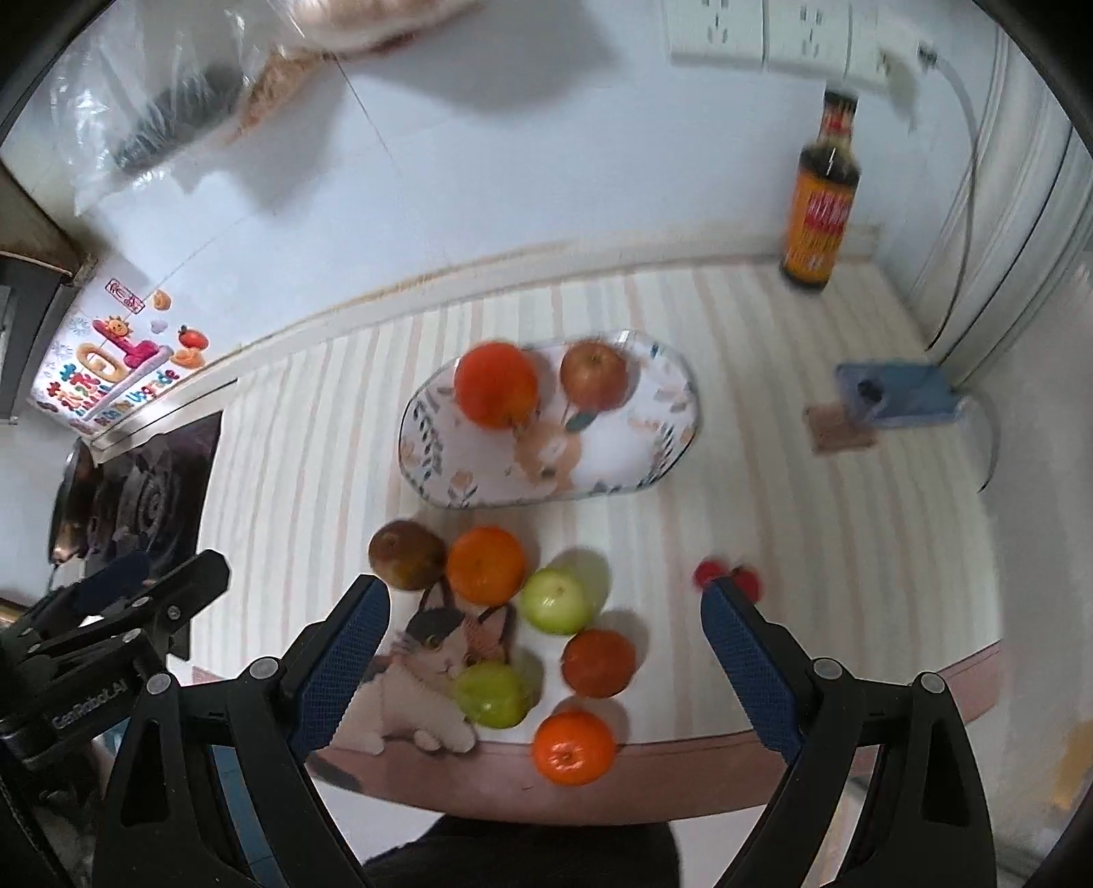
Is the red apple small enough across to fit between gripper fingers set to 8.7 cm? Return JSON.
Answer:
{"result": true}
When the red apple is moved to the sauce bottle, does it go right or left in the photo? Return JSON.
Answer:
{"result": "right"}
The sauce bottle is the destination. Which way should the oval patterned plate seen at 656,451 be pushed: left or right? Return JSON.
Answer:
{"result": "right"}
